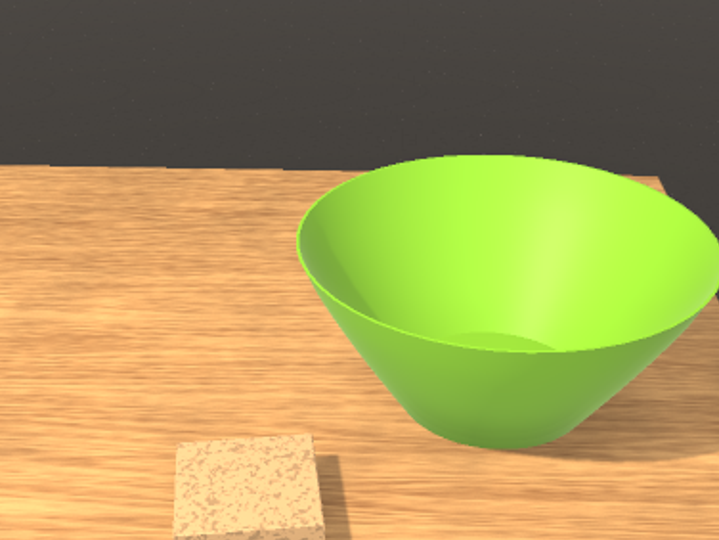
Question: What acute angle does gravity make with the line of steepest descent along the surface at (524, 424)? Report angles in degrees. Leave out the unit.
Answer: 32

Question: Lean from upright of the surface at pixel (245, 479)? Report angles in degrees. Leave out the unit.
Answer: 90

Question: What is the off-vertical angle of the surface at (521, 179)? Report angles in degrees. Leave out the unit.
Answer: 24

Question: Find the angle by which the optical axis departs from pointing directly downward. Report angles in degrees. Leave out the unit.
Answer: 61

